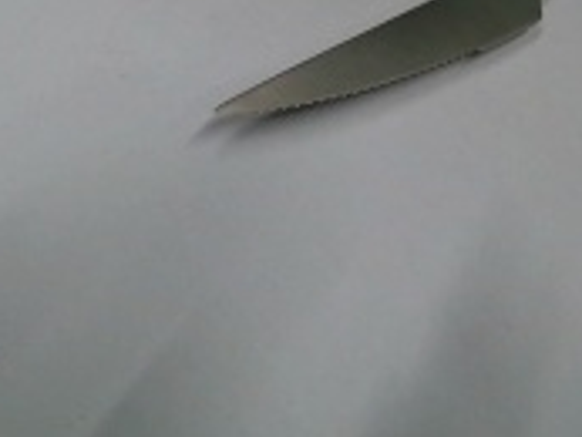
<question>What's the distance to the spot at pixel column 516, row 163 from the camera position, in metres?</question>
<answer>Looks like 0.172 m.</answer>
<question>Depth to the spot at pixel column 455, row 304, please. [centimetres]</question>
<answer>Roughly 14.9 cm from the viewpoint.</answer>
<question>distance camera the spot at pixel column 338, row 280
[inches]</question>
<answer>Around 5.8 in.</answer>
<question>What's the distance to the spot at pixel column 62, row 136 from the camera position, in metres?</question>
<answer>About 0.157 m from the camera.</answer>
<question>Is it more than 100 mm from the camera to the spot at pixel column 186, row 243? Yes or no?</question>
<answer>yes</answer>
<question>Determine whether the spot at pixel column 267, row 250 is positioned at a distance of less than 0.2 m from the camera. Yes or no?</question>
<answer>yes</answer>
